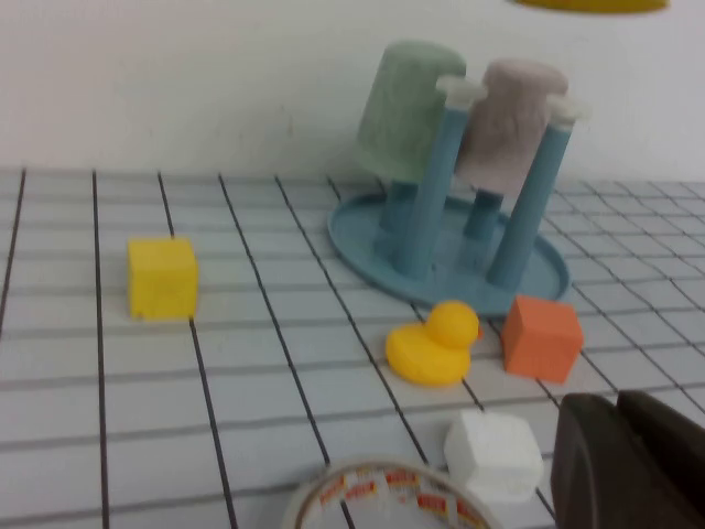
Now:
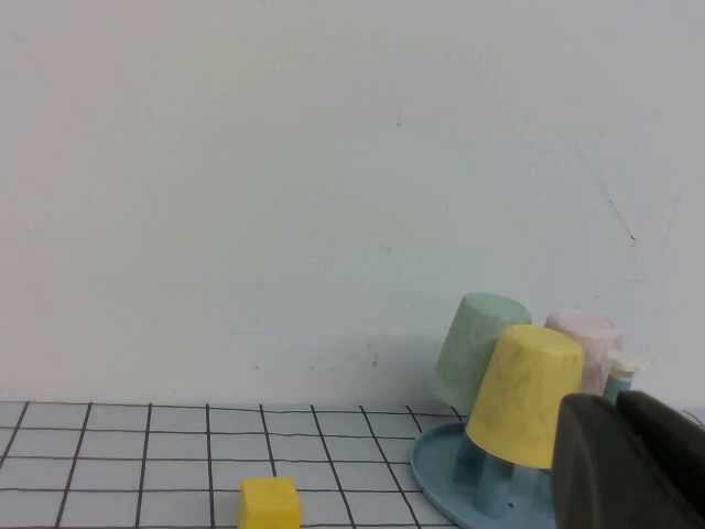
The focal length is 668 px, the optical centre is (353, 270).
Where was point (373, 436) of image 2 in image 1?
[288, 206]
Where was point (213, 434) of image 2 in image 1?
[101, 200]
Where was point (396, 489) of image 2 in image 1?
[310, 255]
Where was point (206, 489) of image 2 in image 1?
[92, 253]
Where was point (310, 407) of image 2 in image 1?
[217, 176]
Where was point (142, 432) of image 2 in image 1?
[15, 199]
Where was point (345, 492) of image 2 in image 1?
[254, 257]
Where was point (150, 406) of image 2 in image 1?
[24, 171]
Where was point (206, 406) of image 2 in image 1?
[93, 171]
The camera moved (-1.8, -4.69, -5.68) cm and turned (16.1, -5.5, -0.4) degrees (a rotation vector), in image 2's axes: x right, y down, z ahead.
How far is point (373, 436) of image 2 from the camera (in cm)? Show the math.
In image 1: (288, 206)
Lens distortion: small
With the camera's turn undone = (288, 206) rotated by (-16.1, 5.5, 0.4) degrees = (352, 395)
Parallax in y = 395 − 436 = -41 px
Pixels from centre = 395 − 270 = 125 px
Depth = (focal length × move down − pixels from centre × move ahead) / parallax = (668 × (-4.69) − 125 × (-5.68)) / (-41) = (-3132.92 − (-710)) / (-41) = -2422.92 / (-41) = 59.1 cm
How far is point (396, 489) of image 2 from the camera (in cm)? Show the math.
In image 1: (310, 255)
Lens distortion: small
With the camera's turn undone = (310, 255) rotated by (-16.1, 5.5, 0.4) degrees = (374, 447)
Parallax in y = 447 − 489 = -42 px
Pixels from centre = 447 − 270 = 177 px
Depth = (focal length × move down − pixels from centre × move ahead) / parallax = (668 × (-4.69) − 177 × (-5.68)) / (-42) = (-3132.92 − (-1005.36)) / (-42) = -2127.56 / (-42) = 50.7 cm
